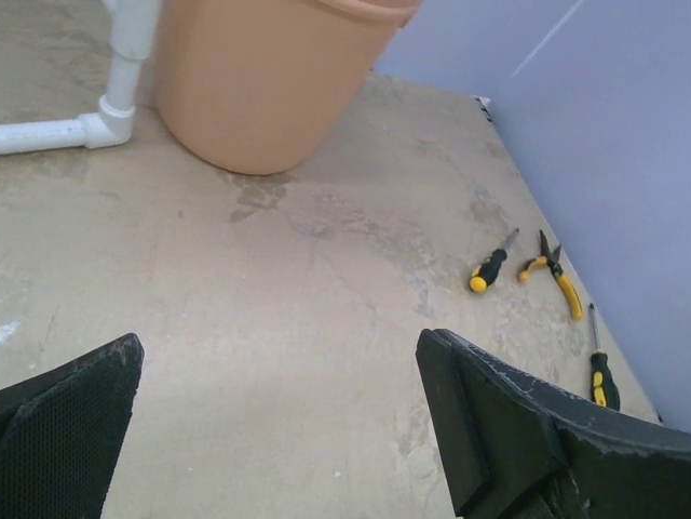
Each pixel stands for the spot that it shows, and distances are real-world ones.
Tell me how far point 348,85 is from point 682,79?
0.562 metres

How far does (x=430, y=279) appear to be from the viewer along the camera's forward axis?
59.6 cm

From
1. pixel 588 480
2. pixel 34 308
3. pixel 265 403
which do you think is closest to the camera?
pixel 588 480

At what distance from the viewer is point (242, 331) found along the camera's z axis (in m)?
0.430

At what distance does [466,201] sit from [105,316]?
54.7 centimetres

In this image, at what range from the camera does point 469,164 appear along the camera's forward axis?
2.614 ft

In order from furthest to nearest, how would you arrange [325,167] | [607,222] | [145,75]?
[607,222] > [325,167] > [145,75]

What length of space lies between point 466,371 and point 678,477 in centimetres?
6.0

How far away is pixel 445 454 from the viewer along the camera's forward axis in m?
0.127

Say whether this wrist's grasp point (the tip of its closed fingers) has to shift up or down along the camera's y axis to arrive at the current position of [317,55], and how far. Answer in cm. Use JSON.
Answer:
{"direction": "up", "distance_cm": 19.6}

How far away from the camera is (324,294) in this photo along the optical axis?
0.500m

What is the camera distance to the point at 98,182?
1.426ft

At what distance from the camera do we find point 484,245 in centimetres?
69.3

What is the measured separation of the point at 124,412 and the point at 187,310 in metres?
0.297

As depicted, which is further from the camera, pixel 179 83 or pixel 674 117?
pixel 674 117

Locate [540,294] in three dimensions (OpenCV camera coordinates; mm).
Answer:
(283, 52, 697)

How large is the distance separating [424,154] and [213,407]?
525 mm

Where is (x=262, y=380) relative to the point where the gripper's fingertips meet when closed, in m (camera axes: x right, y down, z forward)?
(-0.057, 0.083, 0.267)

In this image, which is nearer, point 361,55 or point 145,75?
point 361,55

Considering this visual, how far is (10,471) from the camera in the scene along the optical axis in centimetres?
7.3

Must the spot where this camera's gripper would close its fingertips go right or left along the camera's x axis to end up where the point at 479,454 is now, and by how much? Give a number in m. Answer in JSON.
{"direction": "right", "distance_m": 0.048}

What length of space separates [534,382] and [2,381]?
362 millimetres

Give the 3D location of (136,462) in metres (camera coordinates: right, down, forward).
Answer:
(-0.155, 0.150, 0.330)

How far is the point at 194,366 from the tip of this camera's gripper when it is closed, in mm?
276

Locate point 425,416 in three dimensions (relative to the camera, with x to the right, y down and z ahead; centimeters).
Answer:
(8.2, 16.2, 48.2)

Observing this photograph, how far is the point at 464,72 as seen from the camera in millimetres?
916
